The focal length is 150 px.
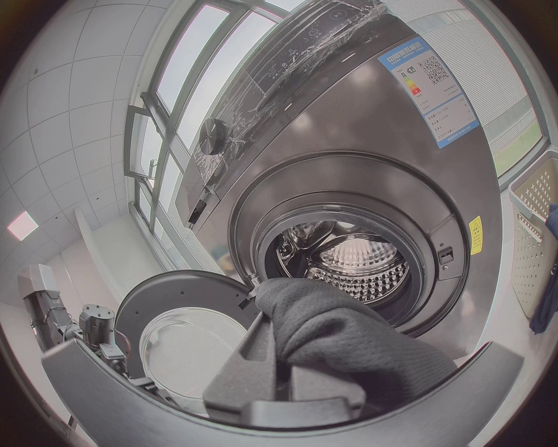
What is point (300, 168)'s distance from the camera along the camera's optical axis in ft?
0.605

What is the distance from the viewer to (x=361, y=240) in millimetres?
487

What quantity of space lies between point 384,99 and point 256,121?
0.146 meters

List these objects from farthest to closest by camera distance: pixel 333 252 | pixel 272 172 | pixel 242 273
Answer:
pixel 333 252, pixel 242 273, pixel 272 172

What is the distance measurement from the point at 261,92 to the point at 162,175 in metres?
2.344

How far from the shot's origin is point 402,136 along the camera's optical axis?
0.111 metres

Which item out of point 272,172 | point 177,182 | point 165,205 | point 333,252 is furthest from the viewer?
point 165,205

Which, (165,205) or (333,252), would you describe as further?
(165,205)

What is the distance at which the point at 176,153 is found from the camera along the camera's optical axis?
1.255 m

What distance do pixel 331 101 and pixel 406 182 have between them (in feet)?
0.389

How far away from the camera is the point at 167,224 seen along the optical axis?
223.9cm

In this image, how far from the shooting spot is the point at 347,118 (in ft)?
0.422

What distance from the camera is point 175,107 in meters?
1.117

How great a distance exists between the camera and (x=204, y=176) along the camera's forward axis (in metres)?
0.257

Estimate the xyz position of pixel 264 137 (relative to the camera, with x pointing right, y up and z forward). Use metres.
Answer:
(-0.021, 0.110, 0.178)

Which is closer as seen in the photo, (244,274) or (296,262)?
(244,274)

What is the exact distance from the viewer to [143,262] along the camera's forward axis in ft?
8.511

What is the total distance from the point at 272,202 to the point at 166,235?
323.8 centimetres

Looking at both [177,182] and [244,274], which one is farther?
[177,182]

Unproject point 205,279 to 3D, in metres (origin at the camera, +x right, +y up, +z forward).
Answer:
(-0.170, -0.127, 0.310)

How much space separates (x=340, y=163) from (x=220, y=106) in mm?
197

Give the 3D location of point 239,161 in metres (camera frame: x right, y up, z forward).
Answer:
(-0.061, 0.092, 0.211)

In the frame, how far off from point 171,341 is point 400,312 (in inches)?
18.67
